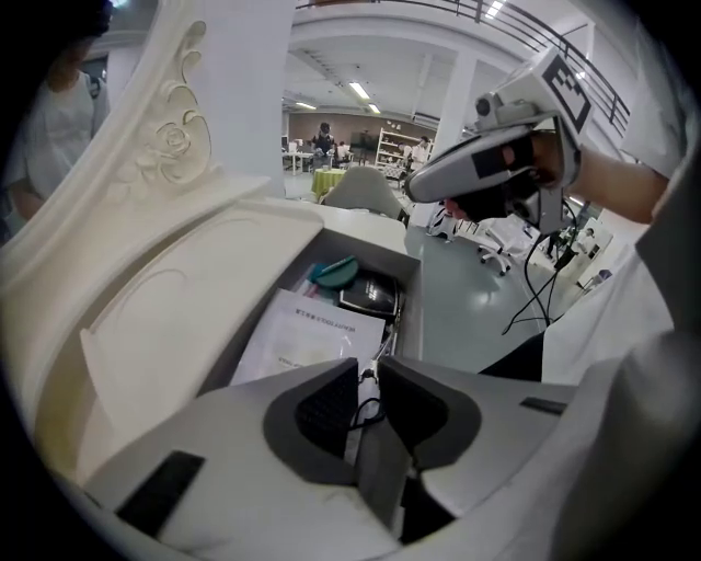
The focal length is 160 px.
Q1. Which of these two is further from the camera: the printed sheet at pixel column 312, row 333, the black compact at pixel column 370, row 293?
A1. the black compact

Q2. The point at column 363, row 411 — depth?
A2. 10.7 centimeters

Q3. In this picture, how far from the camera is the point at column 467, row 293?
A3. 135.5 centimeters

